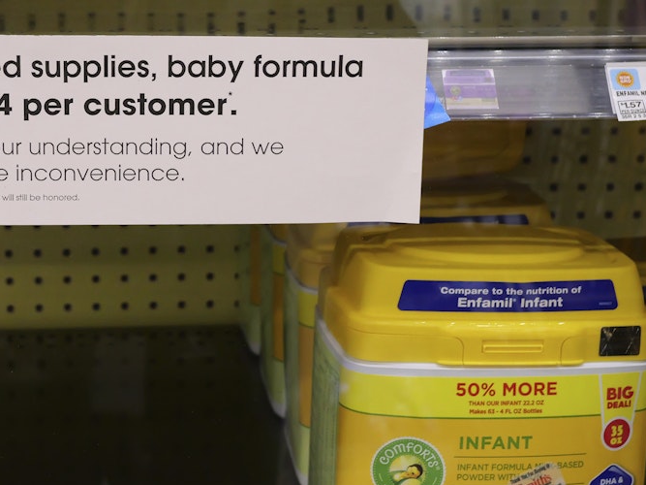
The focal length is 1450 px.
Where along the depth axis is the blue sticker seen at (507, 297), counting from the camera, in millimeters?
733 millimeters.
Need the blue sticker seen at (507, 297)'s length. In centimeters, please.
11 centimeters.
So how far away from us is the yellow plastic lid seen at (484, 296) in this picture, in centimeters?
73 centimeters.
